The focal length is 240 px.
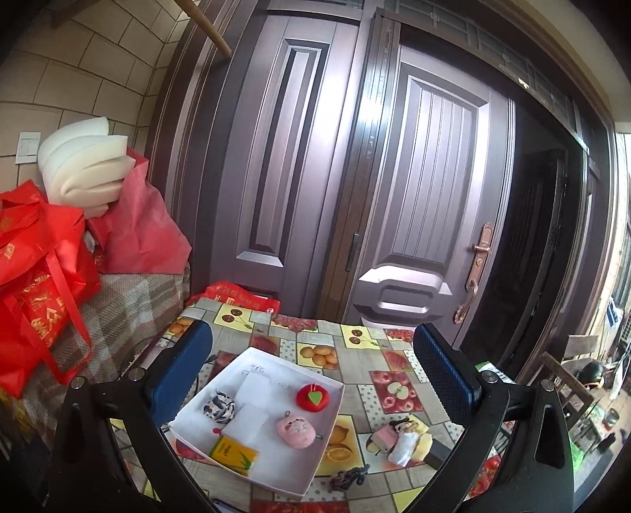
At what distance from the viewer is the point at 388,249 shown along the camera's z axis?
1.030 metres

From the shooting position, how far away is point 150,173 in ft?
2.338

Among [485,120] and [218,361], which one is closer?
[218,361]

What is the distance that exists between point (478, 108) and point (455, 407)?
1357 mm

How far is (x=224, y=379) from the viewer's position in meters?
0.465

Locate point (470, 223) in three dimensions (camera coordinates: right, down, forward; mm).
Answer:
(763, -169, 989)

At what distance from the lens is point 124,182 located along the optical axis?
45.8cm

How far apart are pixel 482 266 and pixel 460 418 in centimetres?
127.7

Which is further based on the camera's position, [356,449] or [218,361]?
[218,361]

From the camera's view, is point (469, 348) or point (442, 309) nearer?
point (442, 309)

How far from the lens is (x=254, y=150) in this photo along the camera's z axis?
0.906m

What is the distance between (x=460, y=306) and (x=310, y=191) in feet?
3.146

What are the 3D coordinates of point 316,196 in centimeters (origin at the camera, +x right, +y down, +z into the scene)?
(1.8, -24.4, 94.7)

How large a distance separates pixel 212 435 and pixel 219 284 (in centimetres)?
75.8

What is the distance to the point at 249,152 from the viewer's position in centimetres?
90.7

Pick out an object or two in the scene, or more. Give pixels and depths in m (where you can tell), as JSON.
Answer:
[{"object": "brown double door", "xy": [417, 189], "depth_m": 0.956}, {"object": "copper handle", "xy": [475, 268], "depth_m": 1.032}, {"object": "dark knotted charm", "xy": [348, 475]}, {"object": "small doll-like plush", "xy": [297, 431], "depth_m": 0.355}, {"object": "black-and-white plush", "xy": [219, 406], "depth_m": 0.371}, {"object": "white shallow box", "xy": [282, 463], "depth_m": 0.310}]

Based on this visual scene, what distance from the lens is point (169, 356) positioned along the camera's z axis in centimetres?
7.5

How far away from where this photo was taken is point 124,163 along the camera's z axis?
44.0 centimetres
